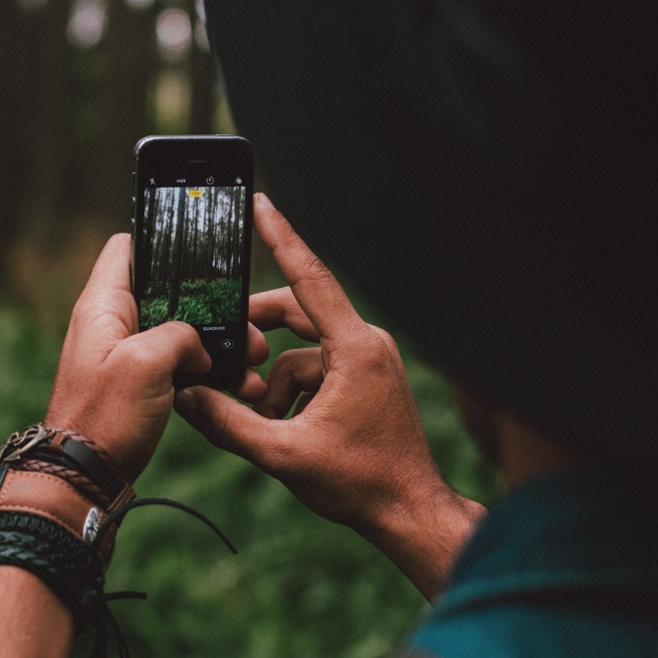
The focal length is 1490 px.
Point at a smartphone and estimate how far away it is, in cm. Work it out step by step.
Location: (195, 242)
Edge pixels: (186, 137), (213, 387)
Size in the image = √((213 - 186)² + (387 - 137)²) = 251 px
Real size ≈ 12.3 cm
Distance from the camera = focal length · real size / size in the image = 1490 · 12.3 / 251 = 73.0 cm
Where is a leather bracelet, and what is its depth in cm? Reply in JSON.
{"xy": [43, 506], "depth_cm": 62.4}
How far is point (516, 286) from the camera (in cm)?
50.5
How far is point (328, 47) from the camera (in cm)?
54.5
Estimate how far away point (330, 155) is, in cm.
53.2
